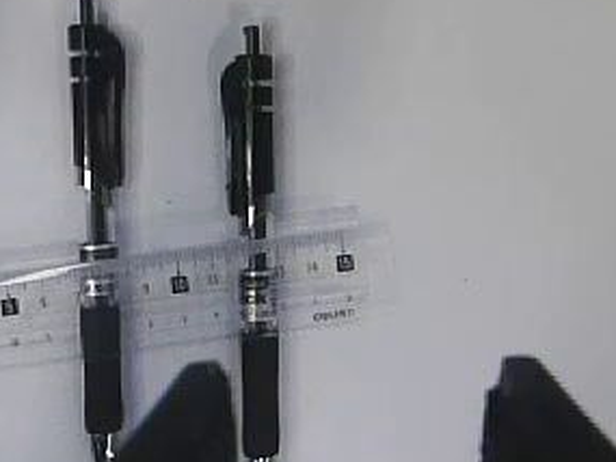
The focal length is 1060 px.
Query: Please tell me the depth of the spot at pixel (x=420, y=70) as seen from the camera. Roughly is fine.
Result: Depth: 0.33 meters.
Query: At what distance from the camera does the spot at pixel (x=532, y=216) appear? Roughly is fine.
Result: 0.33 meters.
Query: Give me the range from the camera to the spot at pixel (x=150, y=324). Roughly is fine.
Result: Depth: 0.33 meters.
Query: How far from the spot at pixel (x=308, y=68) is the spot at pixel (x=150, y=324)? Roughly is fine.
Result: roughly 0.09 meters
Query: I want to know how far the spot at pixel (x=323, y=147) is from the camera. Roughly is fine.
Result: Estimated at 0.33 meters.
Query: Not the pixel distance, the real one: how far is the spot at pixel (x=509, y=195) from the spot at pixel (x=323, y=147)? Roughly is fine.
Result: Close to 0.06 meters.
